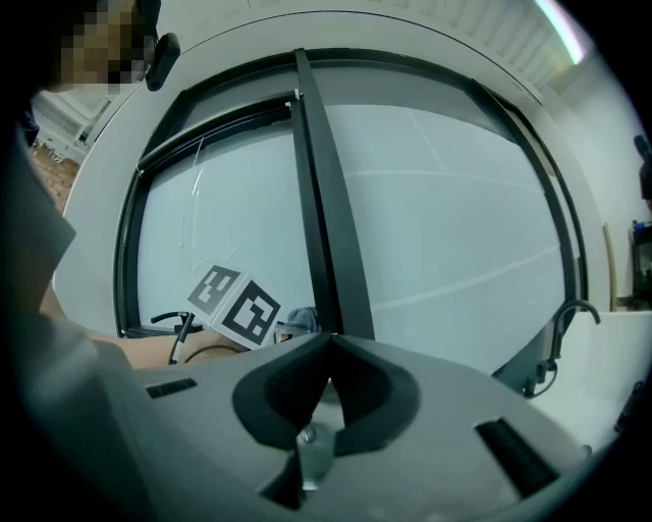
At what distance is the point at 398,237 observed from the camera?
40.3 centimetres

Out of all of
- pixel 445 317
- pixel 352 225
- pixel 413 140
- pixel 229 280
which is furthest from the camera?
pixel 413 140

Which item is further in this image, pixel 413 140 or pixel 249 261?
pixel 413 140

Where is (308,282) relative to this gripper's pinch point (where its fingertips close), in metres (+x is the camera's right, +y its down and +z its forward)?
(-0.042, 0.007, 0.285)

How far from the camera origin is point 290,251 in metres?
0.405

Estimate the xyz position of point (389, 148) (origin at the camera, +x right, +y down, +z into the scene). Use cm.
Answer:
(21.7, -38.7, 44.6)

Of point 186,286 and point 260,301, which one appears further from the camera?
point 186,286

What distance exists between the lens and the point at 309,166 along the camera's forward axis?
0.339 metres

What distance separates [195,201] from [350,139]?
23.51 inches

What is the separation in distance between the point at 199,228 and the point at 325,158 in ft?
1.487

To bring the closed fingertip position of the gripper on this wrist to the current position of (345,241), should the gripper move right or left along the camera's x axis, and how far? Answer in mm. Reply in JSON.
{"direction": "right", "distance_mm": 44}

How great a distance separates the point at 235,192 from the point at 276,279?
1.055 ft

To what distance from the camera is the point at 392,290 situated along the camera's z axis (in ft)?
1.257

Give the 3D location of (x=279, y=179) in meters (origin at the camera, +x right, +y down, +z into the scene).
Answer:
(-0.149, -0.249, 0.438)

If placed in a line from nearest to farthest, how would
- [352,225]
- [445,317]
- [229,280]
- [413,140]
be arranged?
[229,280], [352,225], [445,317], [413,140]

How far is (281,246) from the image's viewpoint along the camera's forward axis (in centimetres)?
40.7

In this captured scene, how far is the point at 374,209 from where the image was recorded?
0.414 meters

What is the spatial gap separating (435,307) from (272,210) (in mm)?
545

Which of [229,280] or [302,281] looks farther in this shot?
[302,281]

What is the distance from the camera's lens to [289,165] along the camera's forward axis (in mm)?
445

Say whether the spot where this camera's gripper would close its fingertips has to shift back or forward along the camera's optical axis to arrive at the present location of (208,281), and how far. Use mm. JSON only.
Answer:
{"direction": "forward", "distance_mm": 32}

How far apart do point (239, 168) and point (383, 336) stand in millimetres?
693

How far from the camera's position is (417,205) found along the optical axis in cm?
41.5

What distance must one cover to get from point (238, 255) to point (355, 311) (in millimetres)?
347

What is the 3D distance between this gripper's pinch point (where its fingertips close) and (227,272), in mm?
110

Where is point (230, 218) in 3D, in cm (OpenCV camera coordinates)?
(-29.8, -12.6, 42.2)

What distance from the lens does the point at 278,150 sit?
0.456 metres
